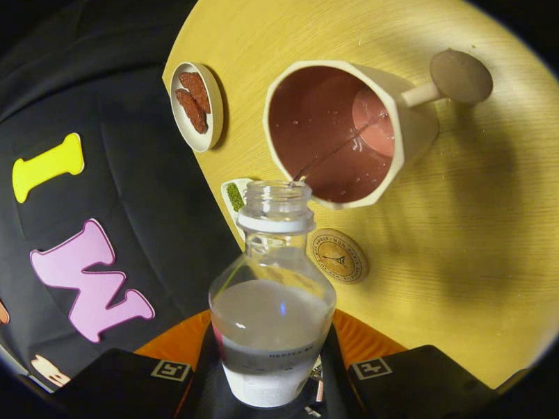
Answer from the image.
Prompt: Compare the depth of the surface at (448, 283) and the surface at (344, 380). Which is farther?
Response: the surface at (448, 283)

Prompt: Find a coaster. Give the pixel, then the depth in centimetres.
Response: (338, 256), 32 cm

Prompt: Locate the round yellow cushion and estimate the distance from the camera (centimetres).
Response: not found

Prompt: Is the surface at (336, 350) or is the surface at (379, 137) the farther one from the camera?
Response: the surface at (379, 137)

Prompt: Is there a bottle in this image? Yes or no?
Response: yes

